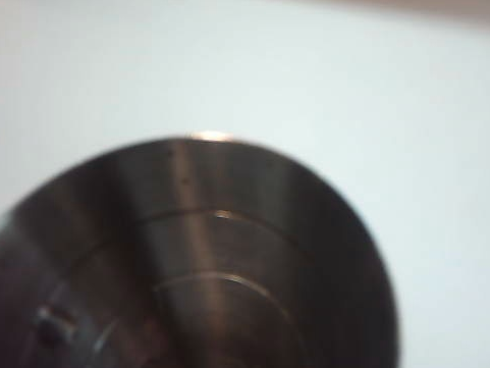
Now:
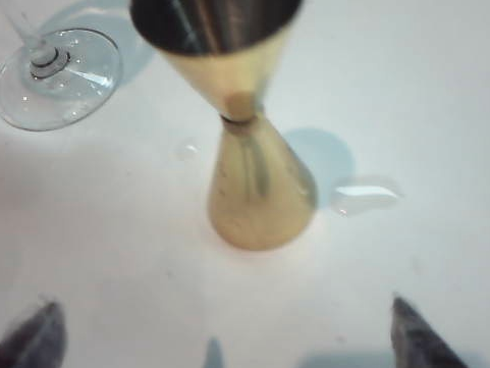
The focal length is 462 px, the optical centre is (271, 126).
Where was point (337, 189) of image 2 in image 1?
out of view
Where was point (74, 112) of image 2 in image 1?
out of view
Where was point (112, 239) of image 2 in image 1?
out of view
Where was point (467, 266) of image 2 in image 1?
out of view
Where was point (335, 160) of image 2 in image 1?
out of view
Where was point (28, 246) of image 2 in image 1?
out of view
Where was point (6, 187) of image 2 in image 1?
out of view
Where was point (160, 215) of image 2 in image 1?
out of view
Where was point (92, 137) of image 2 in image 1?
out of view
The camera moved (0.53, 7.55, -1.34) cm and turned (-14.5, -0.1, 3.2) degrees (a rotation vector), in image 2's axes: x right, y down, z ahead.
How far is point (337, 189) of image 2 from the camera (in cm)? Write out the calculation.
Same point in image 1: out of view, so can't triangulate
Depth by eye ≈ 21.7 cm
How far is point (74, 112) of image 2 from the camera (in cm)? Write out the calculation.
Same point in image 1: out of view, so can't triangulate
Depth by eye ≈ 25.2 cm
